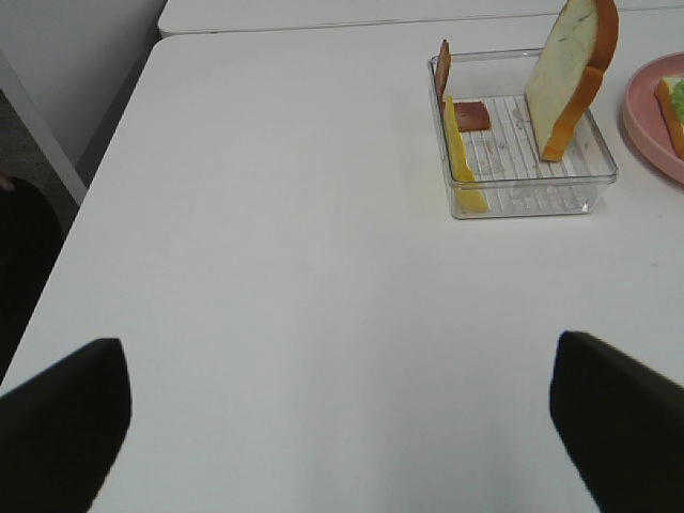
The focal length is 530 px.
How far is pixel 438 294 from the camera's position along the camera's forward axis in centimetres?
41.4

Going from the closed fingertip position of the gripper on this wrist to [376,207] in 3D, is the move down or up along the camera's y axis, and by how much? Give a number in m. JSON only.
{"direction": "up", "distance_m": 0.055}

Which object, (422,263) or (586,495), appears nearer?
(586,495)

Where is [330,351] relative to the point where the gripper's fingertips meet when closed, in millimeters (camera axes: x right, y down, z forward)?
(-7, 55, 266)

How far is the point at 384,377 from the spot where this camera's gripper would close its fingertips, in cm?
26.2

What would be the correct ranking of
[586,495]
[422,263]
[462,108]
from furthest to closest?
[462,108] > [422,263] > [586,495]

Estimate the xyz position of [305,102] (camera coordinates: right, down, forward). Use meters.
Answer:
(-0.039, -0.146, 0.587)

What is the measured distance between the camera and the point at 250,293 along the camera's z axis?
425 millimetres

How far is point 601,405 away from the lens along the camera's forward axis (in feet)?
0.336

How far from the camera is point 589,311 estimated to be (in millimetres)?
398

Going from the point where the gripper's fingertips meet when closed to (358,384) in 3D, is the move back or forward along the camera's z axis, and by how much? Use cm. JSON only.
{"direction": "forward", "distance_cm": 24.8}

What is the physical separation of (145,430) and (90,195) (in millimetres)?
253

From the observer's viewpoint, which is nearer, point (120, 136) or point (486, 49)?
point (120, 136)

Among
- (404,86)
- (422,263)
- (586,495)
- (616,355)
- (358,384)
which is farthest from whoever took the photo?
(404,86)

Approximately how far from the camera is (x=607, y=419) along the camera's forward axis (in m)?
0.100

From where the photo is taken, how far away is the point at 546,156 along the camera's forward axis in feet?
1.633

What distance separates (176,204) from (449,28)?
40.9 centimetres

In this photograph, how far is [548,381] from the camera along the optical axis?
1.192 ft

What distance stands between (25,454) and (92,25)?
2.191 feet

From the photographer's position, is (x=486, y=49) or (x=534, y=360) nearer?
(x=534, y=360)

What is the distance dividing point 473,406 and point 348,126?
0.315 m

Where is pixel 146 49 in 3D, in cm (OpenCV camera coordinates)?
(-27.2, -25.9, 75.0)

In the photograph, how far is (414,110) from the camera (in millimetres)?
568

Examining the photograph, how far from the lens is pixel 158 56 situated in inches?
26.22

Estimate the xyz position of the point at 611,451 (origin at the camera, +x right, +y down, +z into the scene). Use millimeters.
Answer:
(51, 41, 100)

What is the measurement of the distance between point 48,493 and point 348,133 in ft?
1.598

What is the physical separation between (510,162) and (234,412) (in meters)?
0.335
